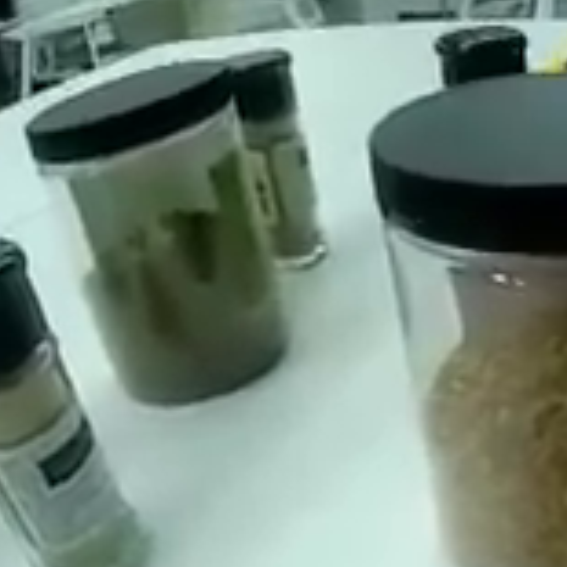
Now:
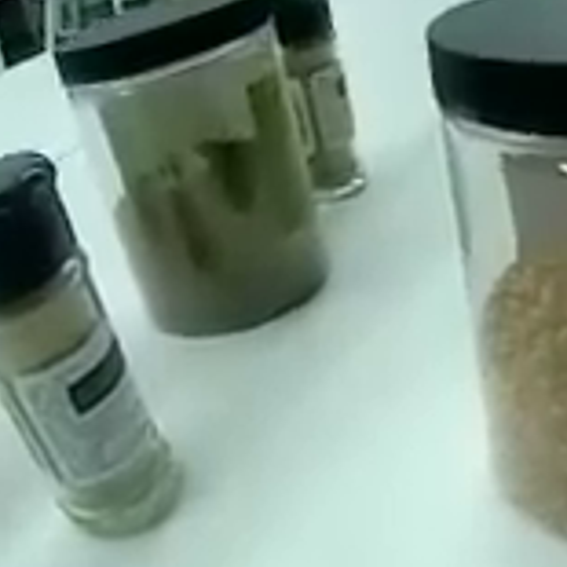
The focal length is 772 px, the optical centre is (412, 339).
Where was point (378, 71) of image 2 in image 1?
[338, 142]
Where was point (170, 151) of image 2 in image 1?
[137, 224]
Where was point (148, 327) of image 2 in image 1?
[116, 393]
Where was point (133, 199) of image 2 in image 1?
[102, 270]
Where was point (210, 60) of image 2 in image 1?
[173, 143]
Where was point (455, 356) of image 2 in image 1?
[409, 428]
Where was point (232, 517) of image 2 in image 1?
out of view
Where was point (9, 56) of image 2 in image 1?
out of view
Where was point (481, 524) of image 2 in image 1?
out of view
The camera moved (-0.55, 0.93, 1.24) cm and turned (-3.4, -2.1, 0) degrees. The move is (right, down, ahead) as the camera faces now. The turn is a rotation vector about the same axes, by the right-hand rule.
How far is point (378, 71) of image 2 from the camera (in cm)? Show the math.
Match in image 1: (338, 142)
Lens distortion: too large to triangulate
Depth ≈ 56.2 cm
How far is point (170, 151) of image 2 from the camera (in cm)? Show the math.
Match in image 1: (137, 224)
Lens distortion: too large to triangulate
Depth ≈ 25.3 cm
